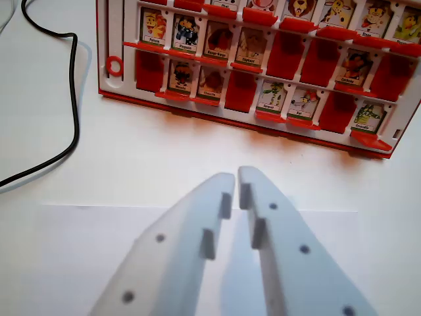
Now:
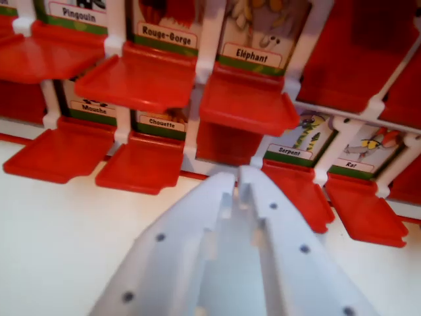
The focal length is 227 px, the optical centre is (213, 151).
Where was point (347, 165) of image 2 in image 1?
[297, 113]
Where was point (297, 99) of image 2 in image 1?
[266, 74]
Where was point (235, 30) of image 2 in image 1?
[242, 51]
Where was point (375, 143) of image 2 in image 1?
[307, 99]
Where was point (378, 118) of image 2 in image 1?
[299, 81]
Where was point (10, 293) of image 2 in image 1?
[126, 173]
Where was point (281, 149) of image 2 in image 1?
[264, 105]
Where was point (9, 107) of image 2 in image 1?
[146, 84]
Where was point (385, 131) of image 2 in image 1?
[309, 92]
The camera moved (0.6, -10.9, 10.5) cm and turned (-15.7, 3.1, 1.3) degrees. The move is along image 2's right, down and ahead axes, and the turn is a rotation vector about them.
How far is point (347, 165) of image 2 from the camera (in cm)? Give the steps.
Match in image 1: (297, 113)
Lens distortion: small
Corrected for the turn = (297, 113) rotated by (15.7, -3.1, -1.3) degrees = (288, 44)
Shift in y = 44 − 165 = -121 px
Pixels from centre = 44 − 151 = -107 px
Depth = (focal length × move down − pixels from centre × move ahead) ÷ shift = (227 × (-10.9) − (-107) × 10.5) ÷ (-121) = (-2474.3 − (-1123.5)) ÷ (-121) = -1350.8 ÷ (-121) = 11.2 cm
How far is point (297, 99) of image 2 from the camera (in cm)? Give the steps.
Match in image 1: (266, 74)
Lens distortion: small
Corrected for the turn = (266, 74) rotated by (15.7, -3.1, -1.3) degrees = (257, -4)
Shift in y = -4 − 99 = -103 px
Pixels from centre = -4 − 151 = -155 px
Depth = (focal length × move down − pixels from centre × move ahead) ÷ shift = (227 × (-10.9) − (-155) × 10.5) ÷ (-103) = (-2474.3 − (-1627.5)) ÷ (-103) = -846.8 ÷ (-103) = 8.2 cm
